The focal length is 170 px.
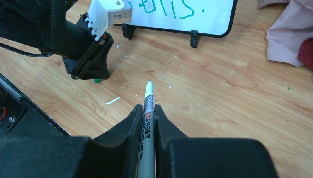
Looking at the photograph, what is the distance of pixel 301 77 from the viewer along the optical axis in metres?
0.272

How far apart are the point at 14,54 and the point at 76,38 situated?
1.331ft

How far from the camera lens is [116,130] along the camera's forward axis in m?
0.089

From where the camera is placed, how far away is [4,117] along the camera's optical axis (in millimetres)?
410

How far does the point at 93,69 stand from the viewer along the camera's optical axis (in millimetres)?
321

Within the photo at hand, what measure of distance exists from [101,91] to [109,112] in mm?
55

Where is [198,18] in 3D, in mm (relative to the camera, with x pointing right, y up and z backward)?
(77, 128, -302)

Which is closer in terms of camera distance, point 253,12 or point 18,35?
point 18,35

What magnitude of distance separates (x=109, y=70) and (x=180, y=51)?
16.7cm

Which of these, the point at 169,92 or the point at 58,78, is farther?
the point at 58,78

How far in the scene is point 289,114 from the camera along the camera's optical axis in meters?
0.259

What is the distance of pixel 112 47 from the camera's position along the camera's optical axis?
1.326ft

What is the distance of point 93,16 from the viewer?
25.8 cm

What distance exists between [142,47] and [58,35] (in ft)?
0.626

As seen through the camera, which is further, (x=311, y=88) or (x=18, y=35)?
(x=311, y=88)

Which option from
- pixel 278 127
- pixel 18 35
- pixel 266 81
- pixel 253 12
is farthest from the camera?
pixel 253 12

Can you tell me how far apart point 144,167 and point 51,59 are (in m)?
0.476

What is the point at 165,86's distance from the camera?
0.331 meters

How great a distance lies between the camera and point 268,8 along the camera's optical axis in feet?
1.074

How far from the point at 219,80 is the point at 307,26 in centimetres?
16.1

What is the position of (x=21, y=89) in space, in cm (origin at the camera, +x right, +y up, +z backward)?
(-36.3, -0.2, -44.2)

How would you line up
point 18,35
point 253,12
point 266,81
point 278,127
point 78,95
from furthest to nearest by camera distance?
1. point 78,95
2. point 253,12
3. point 266,81
4. point 278,127
5. point 18,35

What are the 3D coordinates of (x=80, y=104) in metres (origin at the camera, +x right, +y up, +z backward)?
(-0.173, -0.035, -0.374)
